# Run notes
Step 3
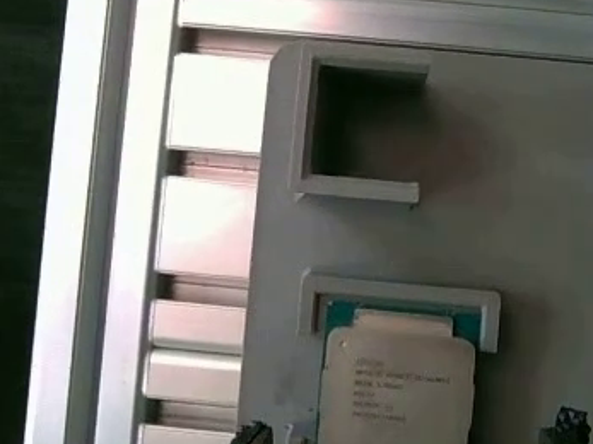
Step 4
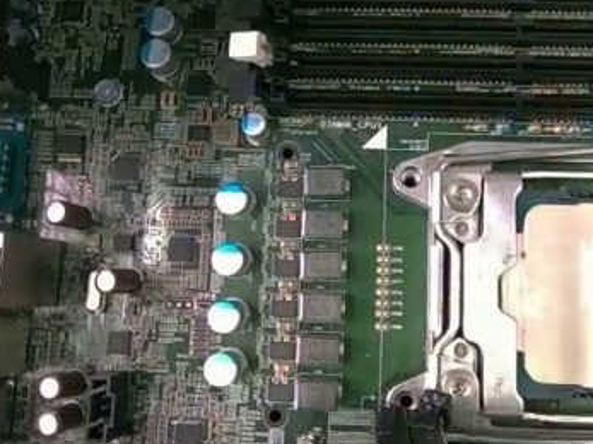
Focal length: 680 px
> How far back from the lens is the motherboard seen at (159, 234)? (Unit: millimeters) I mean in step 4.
182 millimeters
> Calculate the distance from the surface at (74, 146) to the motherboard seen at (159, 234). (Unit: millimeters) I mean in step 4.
34 millimeters
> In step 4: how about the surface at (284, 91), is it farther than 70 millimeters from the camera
yep
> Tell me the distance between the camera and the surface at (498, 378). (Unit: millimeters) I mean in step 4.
160 millimeters
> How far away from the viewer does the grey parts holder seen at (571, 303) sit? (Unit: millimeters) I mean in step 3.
202 millimeters
